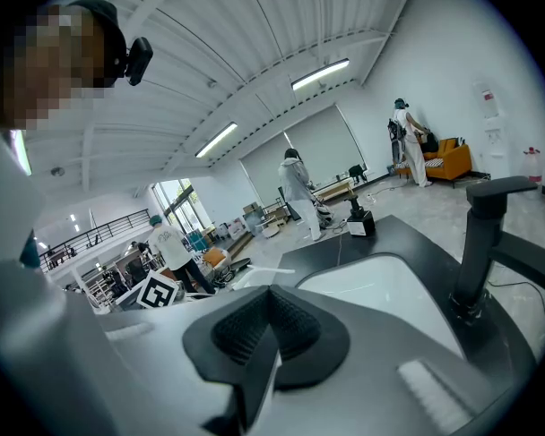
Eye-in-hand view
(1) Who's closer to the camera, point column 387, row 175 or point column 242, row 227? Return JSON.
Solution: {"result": "point column 387, row 175"}
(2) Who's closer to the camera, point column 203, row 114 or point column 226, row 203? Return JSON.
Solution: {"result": "point column 203, row 114"}
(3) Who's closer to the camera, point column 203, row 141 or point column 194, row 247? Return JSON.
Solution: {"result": "point column 203, row 141"}
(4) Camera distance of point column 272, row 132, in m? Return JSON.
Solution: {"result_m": 3.74}
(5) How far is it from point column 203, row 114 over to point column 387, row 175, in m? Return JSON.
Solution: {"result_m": 4.93}
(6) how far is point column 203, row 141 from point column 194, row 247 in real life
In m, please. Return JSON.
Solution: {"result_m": 3.62}
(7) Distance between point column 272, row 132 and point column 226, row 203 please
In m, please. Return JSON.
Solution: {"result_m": 2.96}
